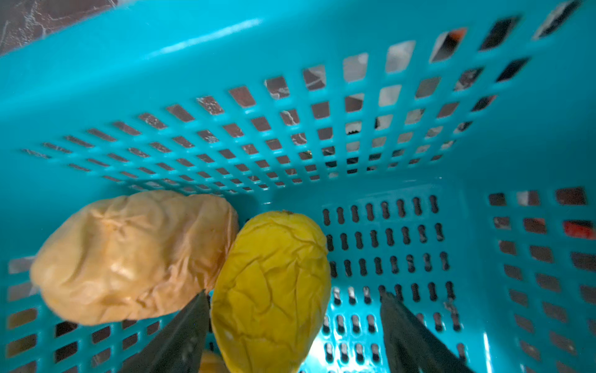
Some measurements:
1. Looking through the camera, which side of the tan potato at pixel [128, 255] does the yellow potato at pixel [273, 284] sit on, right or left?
Right
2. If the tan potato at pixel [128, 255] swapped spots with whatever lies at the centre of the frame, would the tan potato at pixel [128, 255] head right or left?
Right
